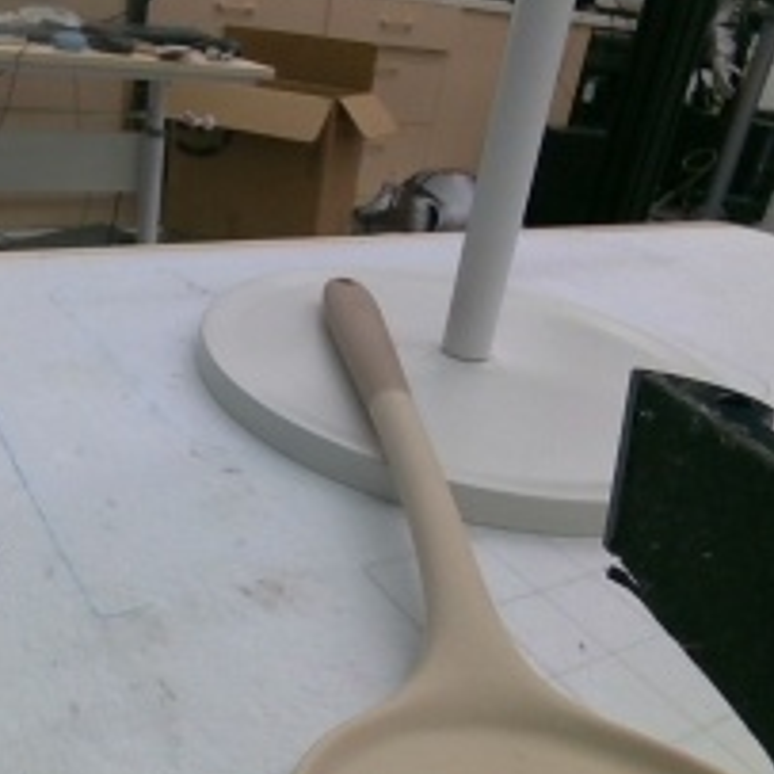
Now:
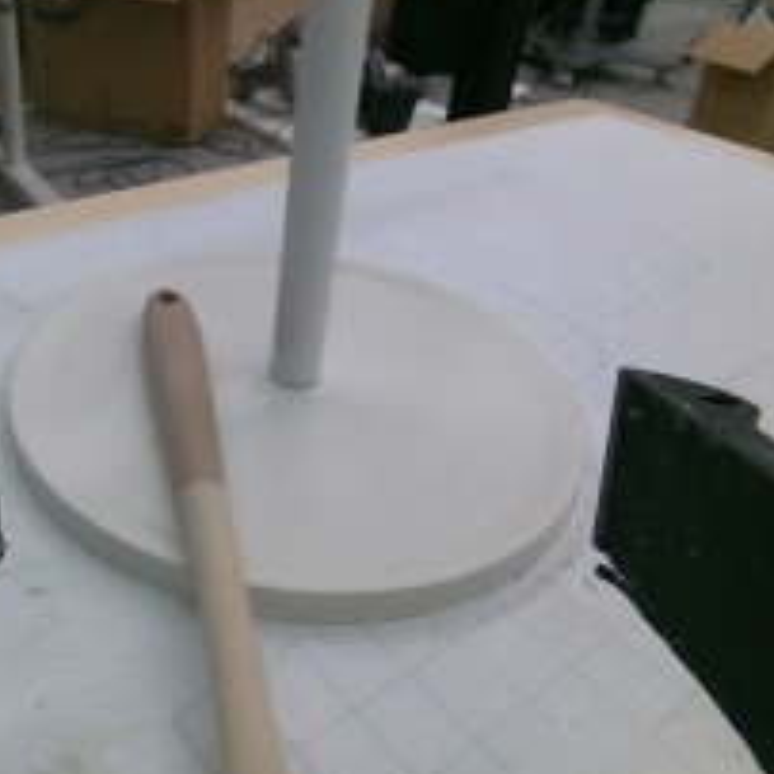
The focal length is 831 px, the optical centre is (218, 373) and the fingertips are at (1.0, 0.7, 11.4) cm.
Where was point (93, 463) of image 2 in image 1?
[285, 386]
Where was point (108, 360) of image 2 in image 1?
[291, 322]
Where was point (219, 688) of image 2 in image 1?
[423, 542]
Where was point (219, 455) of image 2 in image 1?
[405, 382]
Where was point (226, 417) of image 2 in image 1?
[405, 367]
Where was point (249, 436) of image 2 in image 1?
[425, 387]
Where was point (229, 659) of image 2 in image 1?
[434, 520]
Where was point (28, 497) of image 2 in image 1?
[217, 408]
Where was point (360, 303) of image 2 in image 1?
[524, 315]
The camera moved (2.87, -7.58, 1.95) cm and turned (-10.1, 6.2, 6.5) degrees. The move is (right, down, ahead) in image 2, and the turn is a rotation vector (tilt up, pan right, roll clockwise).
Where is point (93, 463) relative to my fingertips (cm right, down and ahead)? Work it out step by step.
In image 1: (285, 386)
Lens distortion: small
Without the rotation = (285, 386) rotated by (10.1, -6.2, -6.5) degrees = (188, 236)
Shift in y = 236 - 463 = -227 px
Pixels from centre = 236 - 373 = -137 px
Depth = (focal length * move down - pixels from centre * move ahead) / shift = (831 * (-7.58) - (-137) * 1.95) / (-227) = (-6298.98 - (-267.15)) / (-227) = -6031.83 / (-227) = 26.6 cm
Right of the camera = (x - centre x) * depth / focal length = (93 - 218) * 26.6 / 831 = -4.0 cm
Down from the camera = (y - centre y) * depth / focal length = (463 - 373) * 26.6 / 831 = 2.9 cm
Offset = (right, down, depth) - fingertips = (-4.0, 2.9, 26.6) - (1.0, 0.7, 11.4) = (-5.0, 2.2, 15.2) cm
Would closing now pinch that exact spot? no
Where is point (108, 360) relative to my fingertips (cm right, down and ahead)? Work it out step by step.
In image 1: (291, 322)
Lens distortion: small
Without the rotation = (291, 322) rotated by (10.1, -6.2, -6.5) degrees = (187, 169)
Shift in y = 169 - 360 = -191 px
Pixels from centre = 169 - 373 = -204 px
Depth = (focal length * move down - pixels from centre * move ahead) / shift = (831 * (-7.58) - (-204) * 1.95) / (-191) = (-6298.98 - (-397.8)) / (-191) = -5901.18 / (-191) = 30.9 cm
Right of the camera = (x - centre x) * depth / focal length = (108 - 218) * 30.9 / 831 = -4.1 cm
Down from the camera = (y - centre y) * depth / focal length = (360 - 373) * 30.9 / 831 = -0.5 cm
Offset = (right, down, depth) - fingertips = (-4.1, -0.5, 30.9) - (1.0, 0.7, 11.4) = (-5.1, -1.2, 19.5) cm
Would closing now pinch that exact spot? no
